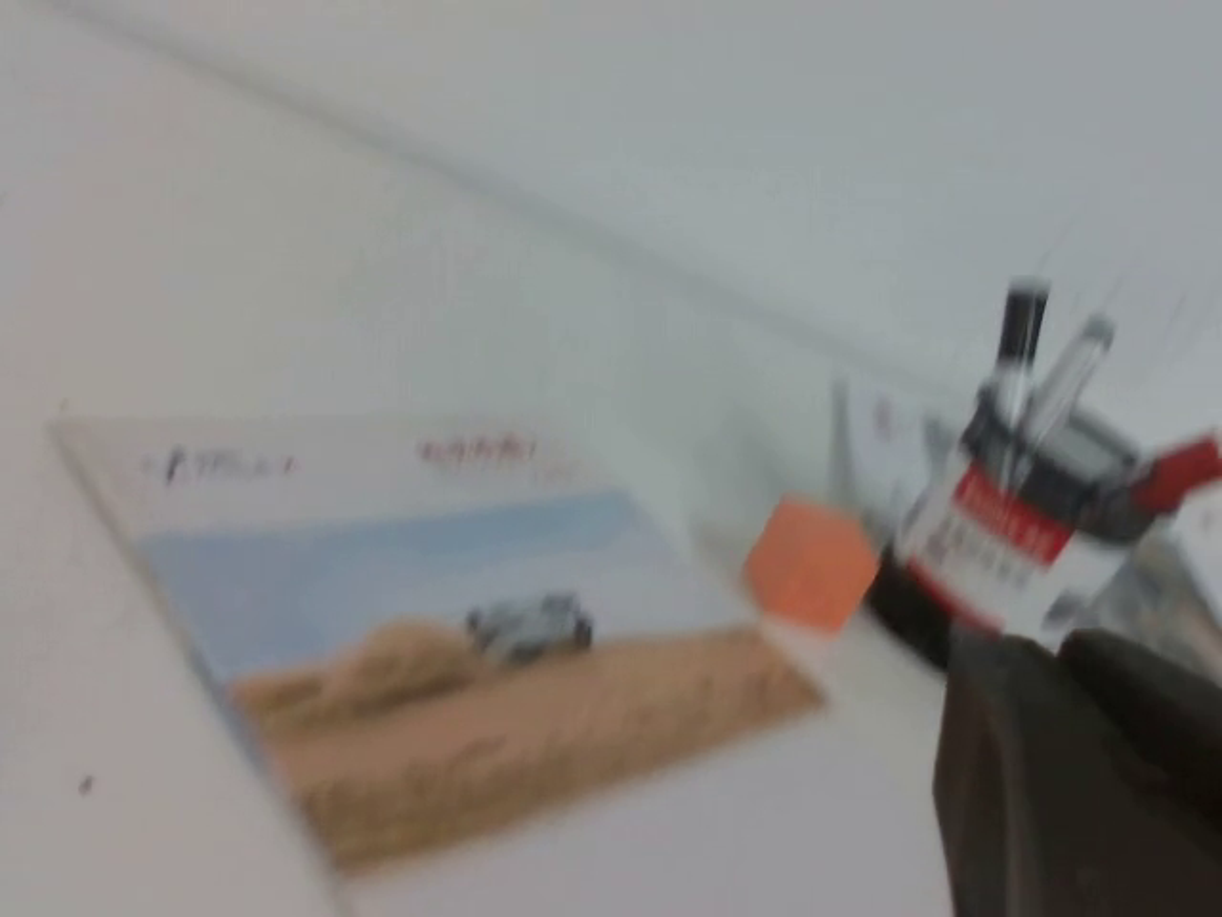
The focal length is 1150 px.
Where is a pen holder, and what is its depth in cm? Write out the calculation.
Pixel: (990, 554)
Edges: (938, 663), (1093, 418)
Apparent size = √((1093 − 938)² + (663 − 418)²) = 290 px
Real size ≈ 13.4 cm
Depth = focal length × real size ÷ apparent size = 1150 × 13.4 ÷ 290 = 53.1 cm
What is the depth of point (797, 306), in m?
0.802
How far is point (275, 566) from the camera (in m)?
0.383
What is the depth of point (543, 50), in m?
0.737
